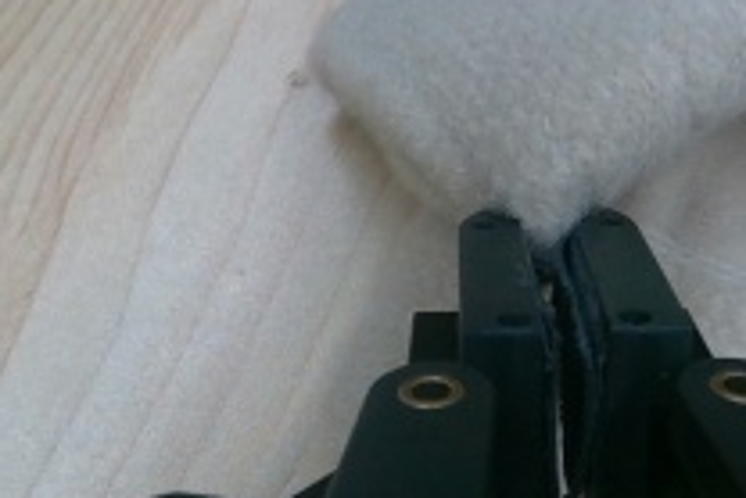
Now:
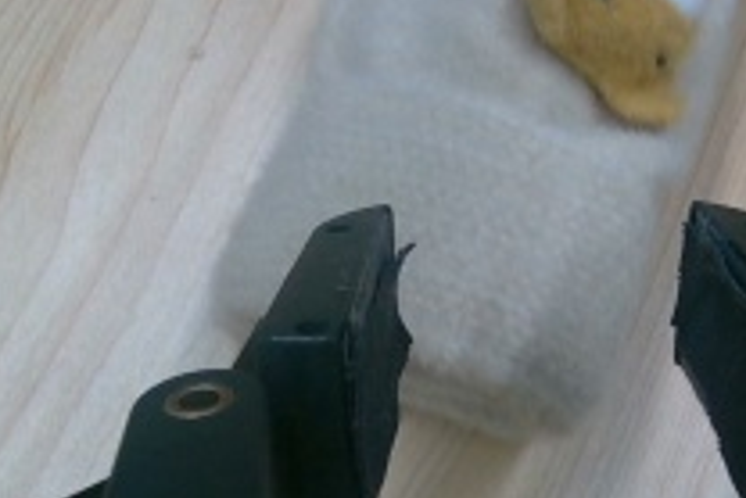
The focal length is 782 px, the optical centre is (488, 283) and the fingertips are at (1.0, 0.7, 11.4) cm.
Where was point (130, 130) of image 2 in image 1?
[214, 179]
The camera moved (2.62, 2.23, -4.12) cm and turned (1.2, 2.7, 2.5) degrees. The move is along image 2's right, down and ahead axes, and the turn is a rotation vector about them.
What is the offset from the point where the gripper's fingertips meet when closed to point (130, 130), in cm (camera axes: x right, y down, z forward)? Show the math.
Match in image 1: (214, 179)
Lens distortion: small
Corrected for the turn = (214, 179) rotated by (-1.2, -2.7, -2.5) degrees = (169, 207)
Parallax in y = 207 − 130 = 77 px
Pixels from centre = 207 − 283 = -76 px
Depth = (focal length × move down − pixels from centre × move ahead) ÷ parallax = (782 × 2.23 − (-76) × (-4.12)) ÷ 77 = (1743.86 − 313.12) ÷ 77 = 1430.74 ÷ 77 = 18.6 cm
Right of the camera = (x − centre x) × depth ÷ focal length = (130 − 488) × 18.6 ÷ 782 = -8.5 cm
Down from the camera = (y − centre y) × depth ÷ focal length = (130 − 283) × 18.6 ÷ 782 = -3.6 cm
Offset = (right, down, depth) − fingertips = (-8.5, -3.6, 18.6) − (1.0, 0.7, 11.4) = (-9.5, -4.3, 7.2) cm
Between the fingers? no
